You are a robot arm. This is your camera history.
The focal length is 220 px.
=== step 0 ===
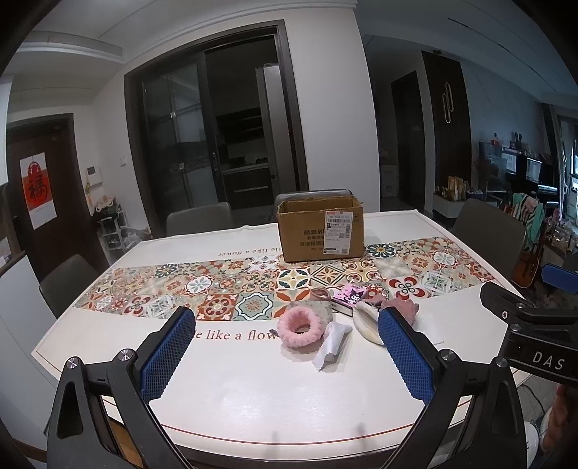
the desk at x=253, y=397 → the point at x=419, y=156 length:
3.313m.
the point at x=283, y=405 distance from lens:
0.267m.
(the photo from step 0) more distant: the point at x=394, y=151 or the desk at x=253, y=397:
The point at x=394, y=151.
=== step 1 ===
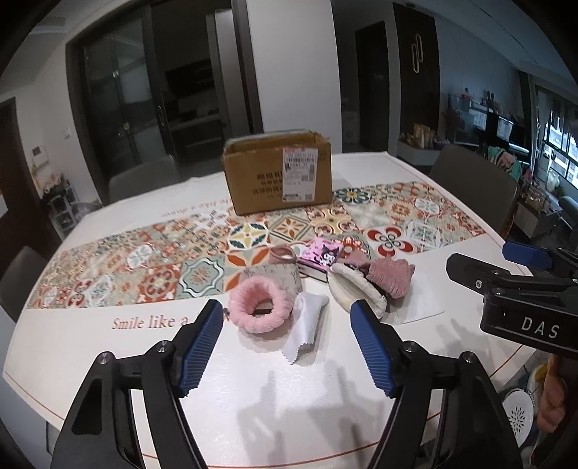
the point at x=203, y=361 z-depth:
0.085m.
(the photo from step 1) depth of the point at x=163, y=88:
2.478m.
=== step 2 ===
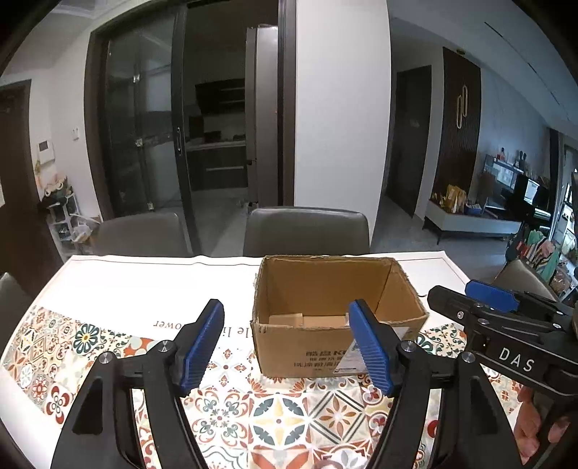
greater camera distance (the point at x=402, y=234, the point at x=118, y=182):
The point at x=402, y=234.
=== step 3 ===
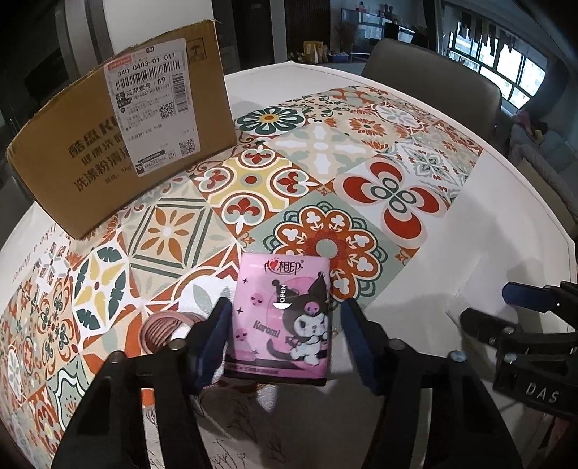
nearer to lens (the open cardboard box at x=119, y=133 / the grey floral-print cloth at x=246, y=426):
The grey floral-print cloth.
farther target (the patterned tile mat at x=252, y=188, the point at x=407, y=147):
The point at x=407, y=147.
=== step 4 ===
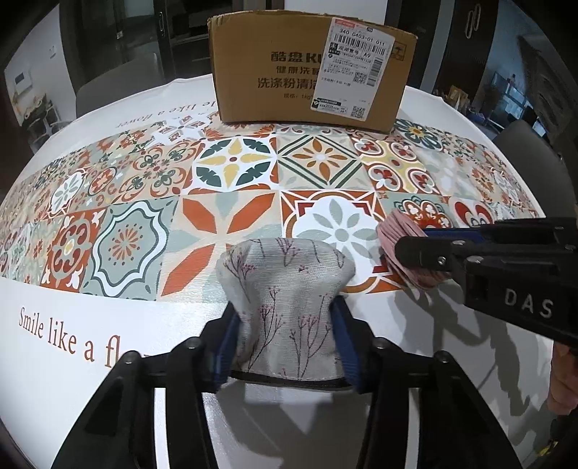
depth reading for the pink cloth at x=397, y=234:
0.129m.
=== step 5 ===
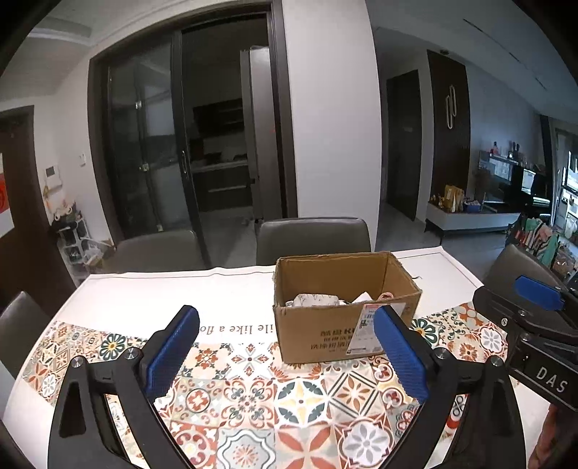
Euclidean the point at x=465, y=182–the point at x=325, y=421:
3.074m.
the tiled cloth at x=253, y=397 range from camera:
0.310m.
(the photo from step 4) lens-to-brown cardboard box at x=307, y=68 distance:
0.185m.
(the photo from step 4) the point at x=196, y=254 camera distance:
0.151m.
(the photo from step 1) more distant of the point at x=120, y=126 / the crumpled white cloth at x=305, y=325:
The point at x=120, y=126.
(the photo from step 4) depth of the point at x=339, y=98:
0.215m.
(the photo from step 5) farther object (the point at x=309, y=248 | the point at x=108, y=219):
The point at x=108, y=219.
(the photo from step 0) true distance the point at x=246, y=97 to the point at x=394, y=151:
2.653m.
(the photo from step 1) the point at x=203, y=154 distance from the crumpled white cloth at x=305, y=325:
3.532m.
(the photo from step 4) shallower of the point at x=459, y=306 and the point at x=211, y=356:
The point at x=211, y=356.
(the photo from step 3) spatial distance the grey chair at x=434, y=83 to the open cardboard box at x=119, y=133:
0.576m.
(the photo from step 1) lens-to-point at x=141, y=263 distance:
0.422m.
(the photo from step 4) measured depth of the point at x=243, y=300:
0.099m.
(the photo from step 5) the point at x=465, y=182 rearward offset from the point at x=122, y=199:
0.646m.
